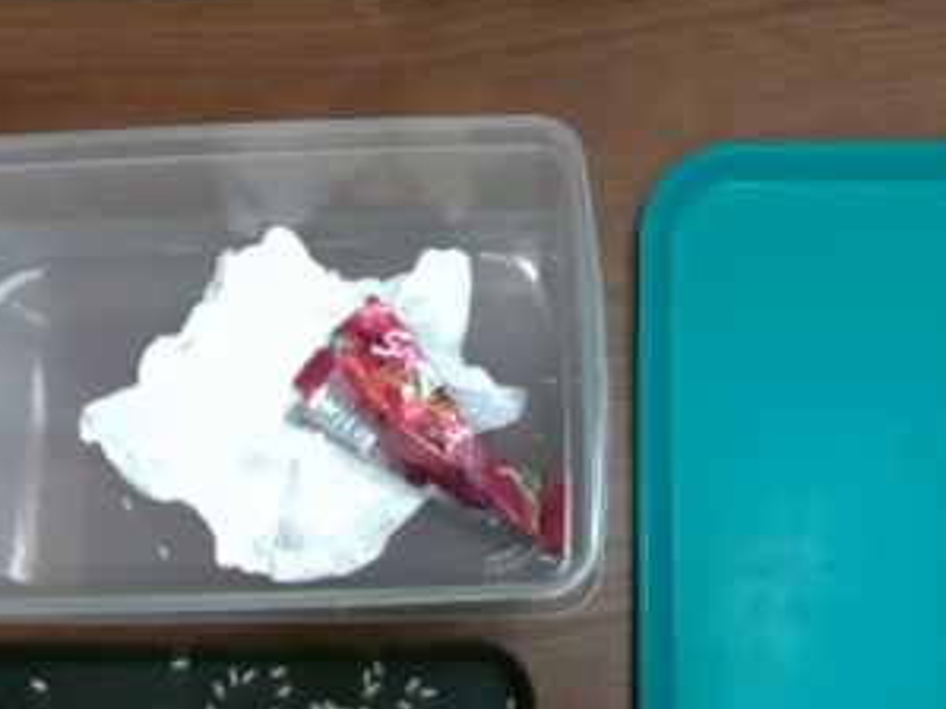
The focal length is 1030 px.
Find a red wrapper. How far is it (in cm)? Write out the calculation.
Pixel: (381, 406)
Edges: (328, 345), (509, 530)
Apparent size = √((509 − 328)² + (530 − 345)²) = 259 px
Actual size ≈ 11.1 cm
Distance from the camera = focal length × actual size ÷ apparent size = 1030 × 11.1 ÷ 259 = 44.1 cm
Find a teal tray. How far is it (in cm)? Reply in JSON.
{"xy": [915, 596], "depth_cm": 45.3}
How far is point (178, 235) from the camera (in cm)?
48.7
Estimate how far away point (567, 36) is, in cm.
52.4
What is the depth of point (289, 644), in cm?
45.7
